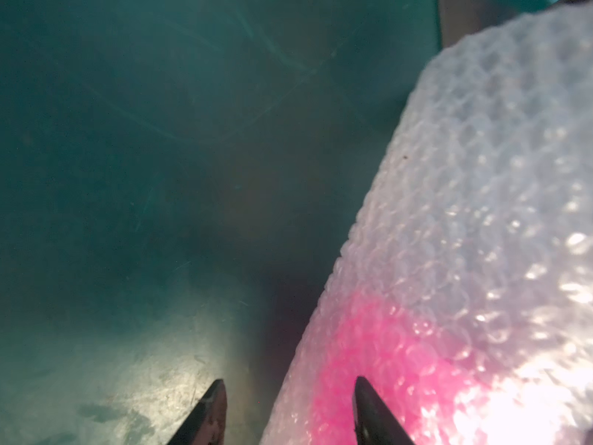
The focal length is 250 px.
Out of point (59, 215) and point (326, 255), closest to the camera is point (59, 215).
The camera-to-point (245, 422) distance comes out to 6 in.
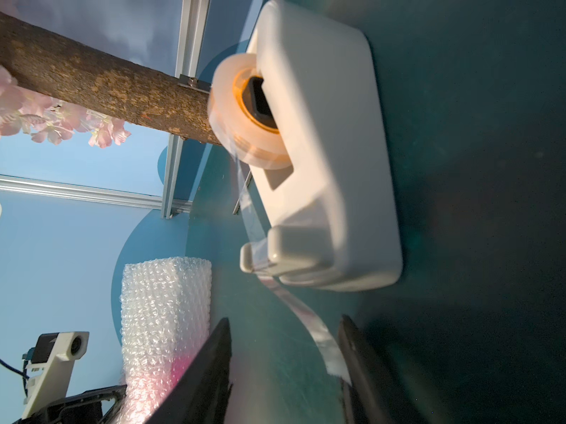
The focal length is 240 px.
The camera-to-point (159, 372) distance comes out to 11 in.
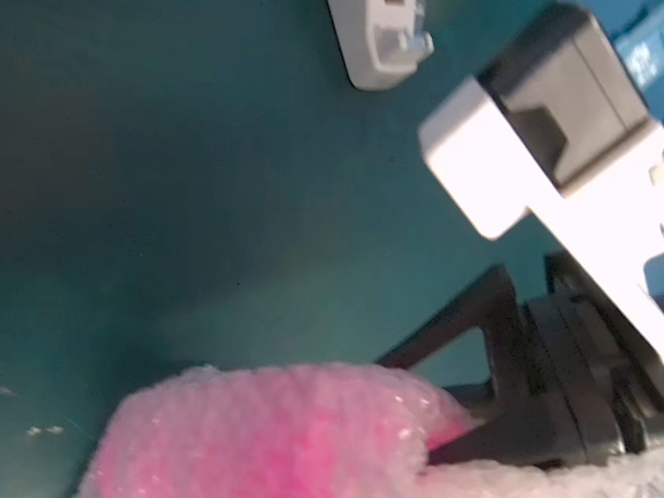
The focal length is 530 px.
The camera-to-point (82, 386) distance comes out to 10 in.
